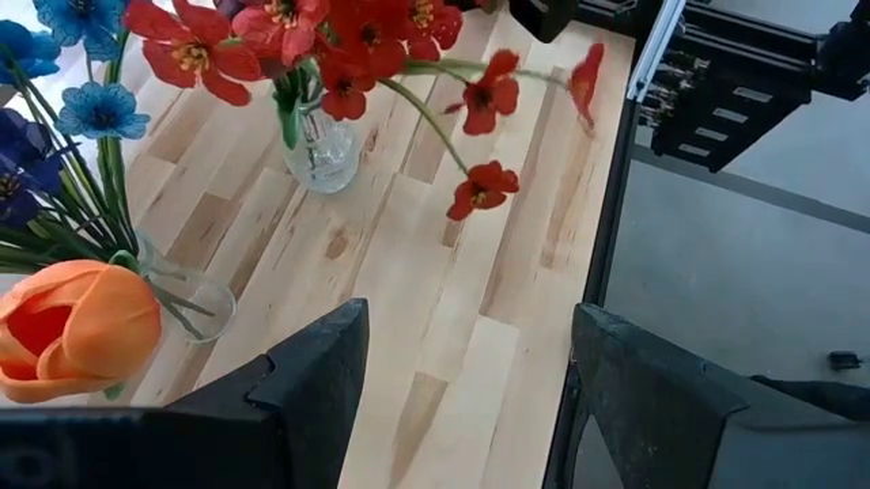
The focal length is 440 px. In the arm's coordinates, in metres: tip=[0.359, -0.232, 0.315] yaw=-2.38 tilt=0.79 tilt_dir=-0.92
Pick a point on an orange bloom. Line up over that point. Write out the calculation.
Orange bloom: pixel (68, 326)
Spot straight below the gripper: (412, 418)
Offset right in the image: about -0.088 m
Offset up in the image: about -0.006 m (measured in the arm's xy plane; from this camera angle, the point appears above the landing spot)
Image right, in the arm's axes = (cos(yaw), sin(yaw)) = (cos(-2.38), sin(-2.38)) = (-0.724, -0.690)
Image up, in the arm's axes = (-sin(yaw), cos(yaw)) = (0.690, -0.724)
Move = offset right * image right + offset up * image up = -0.088 * (-0.724, -0.690) + (-0.006) * (0.690, -0.724) = (0.060, 0.065) m
Target = tip + move = (0.359, -0.232) + (0.060, 0.065) = (0.419, -0.167) m
Distance to move = sqrt(0.060^2 + 0.065^2) = 0.088 m
Already lined up (within 0.02 m)? 0.088 >= 0.02, so no
